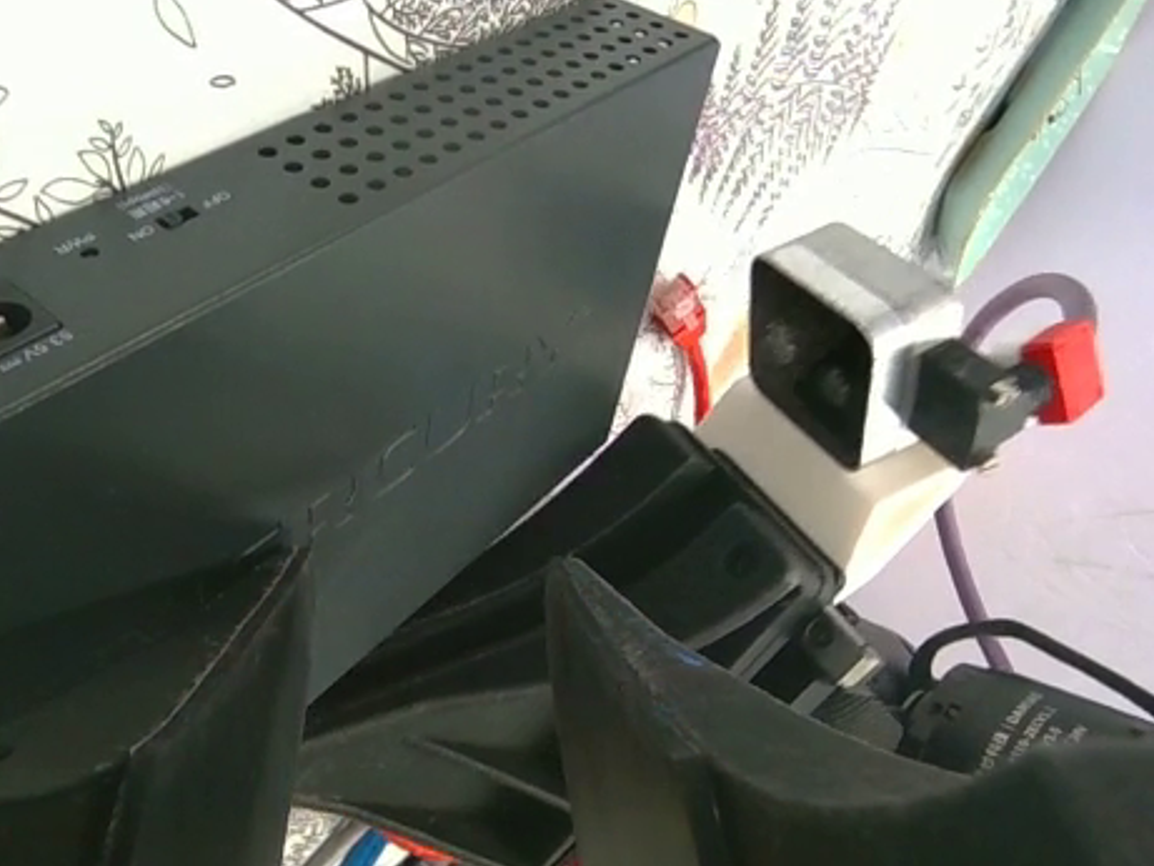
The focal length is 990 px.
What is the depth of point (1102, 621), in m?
0.68
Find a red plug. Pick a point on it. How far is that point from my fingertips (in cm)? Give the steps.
Where the fingertips would meet: at (424, 574), depth ≈ 14.9 cm
Red plug: at (1062, 351), depth ≈ 19.5 cm
Forward = object depth - fingertip depth = 19.5 - 14.9 = 4.6 cm
Right of the fingertips ≈ 12.8 cm
Down from the fingertips ≈ -3.9 cm
Straight-line distance = sqrt(forward^2 + right^2 + down^2) = sqrt(4.6^2 + 12.8^2 + (-3.9)^2) = 14.1 cm
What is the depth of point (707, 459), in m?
0.22
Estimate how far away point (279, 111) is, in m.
0.13
